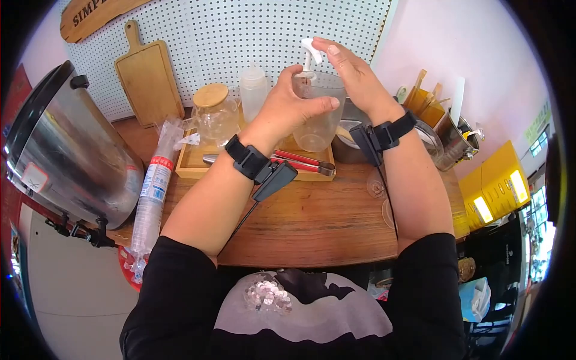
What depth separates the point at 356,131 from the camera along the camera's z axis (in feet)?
0.859

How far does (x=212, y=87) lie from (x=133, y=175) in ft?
0.964

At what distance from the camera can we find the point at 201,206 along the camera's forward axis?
22.3 cm

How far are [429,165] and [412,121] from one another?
0.213ft

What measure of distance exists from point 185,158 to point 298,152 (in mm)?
287

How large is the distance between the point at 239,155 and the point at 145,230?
11.19 inches

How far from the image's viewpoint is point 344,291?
217 millimetres

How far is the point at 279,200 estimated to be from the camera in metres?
0.415

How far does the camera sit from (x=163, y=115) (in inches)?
18.61

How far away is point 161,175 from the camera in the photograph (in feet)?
1.218

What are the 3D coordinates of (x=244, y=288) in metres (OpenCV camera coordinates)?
(-0.045, 0.146, 0.216)

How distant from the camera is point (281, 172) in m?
0.251

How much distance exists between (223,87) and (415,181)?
0.434 m

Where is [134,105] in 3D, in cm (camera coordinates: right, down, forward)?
(-46.1, -23.9, 42.3)

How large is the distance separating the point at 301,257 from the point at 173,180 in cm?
35.3

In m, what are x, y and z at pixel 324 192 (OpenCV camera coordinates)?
(0.112, 0.029, 0.430)

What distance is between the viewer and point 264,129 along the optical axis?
22.0 cm

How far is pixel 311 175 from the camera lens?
414 millimetres
